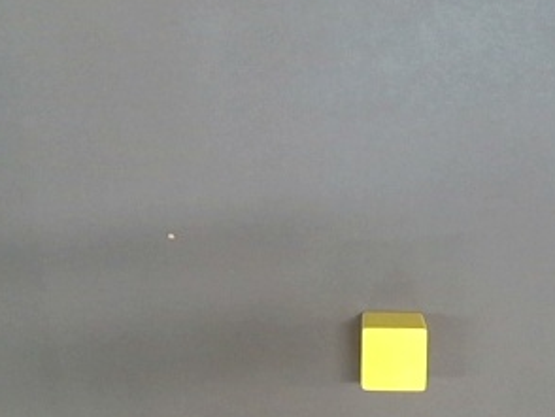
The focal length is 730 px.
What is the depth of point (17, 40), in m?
0.567
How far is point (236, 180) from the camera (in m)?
0.578
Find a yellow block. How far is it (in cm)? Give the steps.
Position in the image: (393, 351)
Opposite edges: (393, 312), (393, 391)
Size in pixels = 391 - 312 = 79 px
True size: about 6.0 cm
Distance = focal length * true size / size in pixels = 730 * 6.0 / 79 = 55.4 cm
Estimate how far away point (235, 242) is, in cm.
58.4
